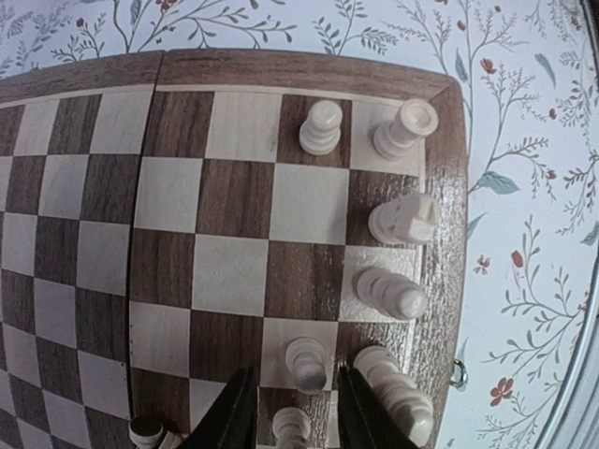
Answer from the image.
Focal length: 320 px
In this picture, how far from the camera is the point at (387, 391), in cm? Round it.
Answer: 8 centimetres
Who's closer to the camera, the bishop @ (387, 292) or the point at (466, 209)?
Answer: The bishop @ (387, 292)
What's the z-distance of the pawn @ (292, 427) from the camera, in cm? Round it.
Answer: 11 centimetres
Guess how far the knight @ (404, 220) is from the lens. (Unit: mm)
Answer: 93 millimetres
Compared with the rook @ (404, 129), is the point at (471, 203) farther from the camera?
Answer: Yes
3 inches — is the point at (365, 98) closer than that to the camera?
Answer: No
